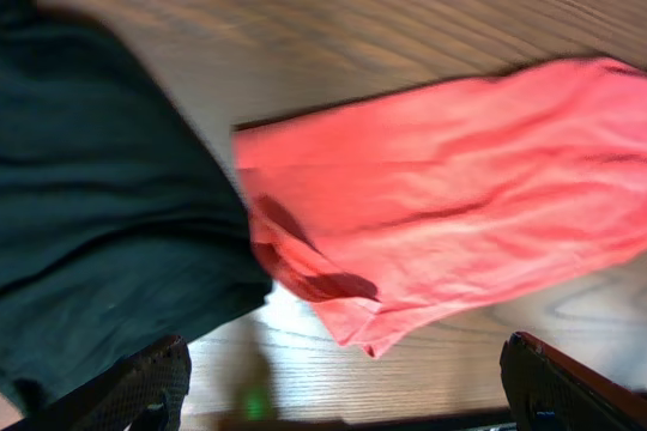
<question>the red cloth @ (446, 195) less than 10 cm from the end effector fingertips
(yes/no)</question>
<answer>No.</answer>
<question>Estimate how much forward motion is left before the fingertips come level with the dark cloth @ (108, 263). In centimeters, please. A rough figure will do.</question>
<answer>About 18 cm.</answer>
<question>What's the left-right separation from the fingertips to the dark cloth @ (108, 263)? In centimeters, please. A rough figure will do.</question>
<answer>Left: 18 cm.</answer>
